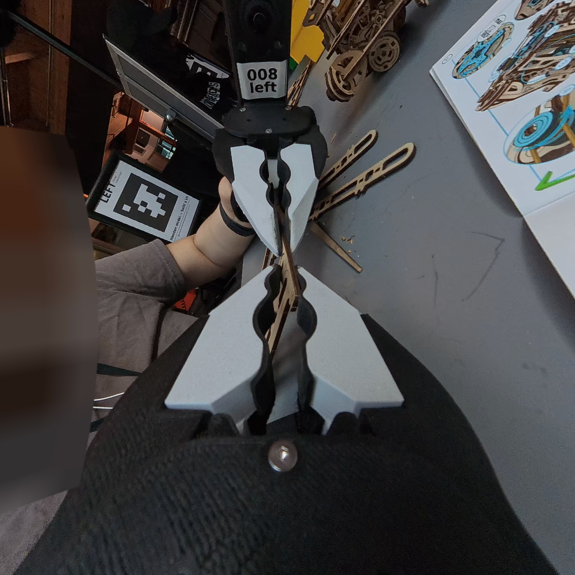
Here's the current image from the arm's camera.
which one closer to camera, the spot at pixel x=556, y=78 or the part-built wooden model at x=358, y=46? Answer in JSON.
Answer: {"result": "spot at pixel x=556, y=78"}
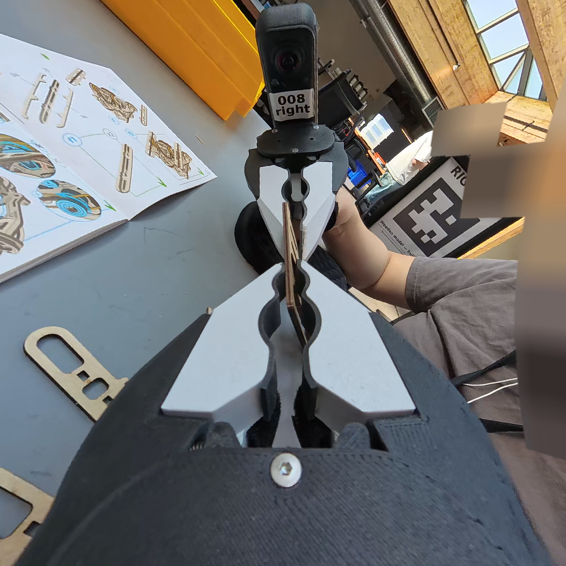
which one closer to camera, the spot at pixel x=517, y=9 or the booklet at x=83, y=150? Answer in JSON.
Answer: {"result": "booklet at x=83, y=150"}
